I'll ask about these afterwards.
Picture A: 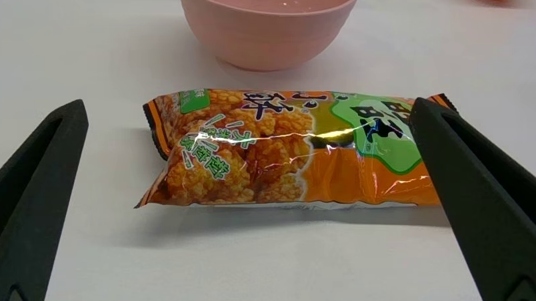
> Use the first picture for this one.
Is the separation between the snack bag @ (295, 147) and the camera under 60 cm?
yes
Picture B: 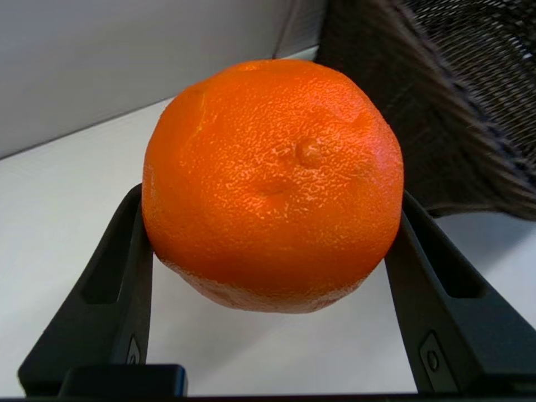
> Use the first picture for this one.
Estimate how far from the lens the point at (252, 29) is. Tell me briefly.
Somewhere near 30.0 cm.
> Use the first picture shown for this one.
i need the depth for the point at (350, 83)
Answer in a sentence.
The point at (350, 83) sits about 37.4 cm away.
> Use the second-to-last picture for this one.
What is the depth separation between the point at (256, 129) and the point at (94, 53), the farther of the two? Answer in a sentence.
That's about 12.6 cm.
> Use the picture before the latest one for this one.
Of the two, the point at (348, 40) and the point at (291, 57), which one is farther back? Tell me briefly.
Probably the point at (348, 40).
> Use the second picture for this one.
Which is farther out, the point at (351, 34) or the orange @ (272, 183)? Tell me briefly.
The point at (351, 34), by depth.
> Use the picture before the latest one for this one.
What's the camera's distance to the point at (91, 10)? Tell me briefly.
Roughly 42.5 cm.
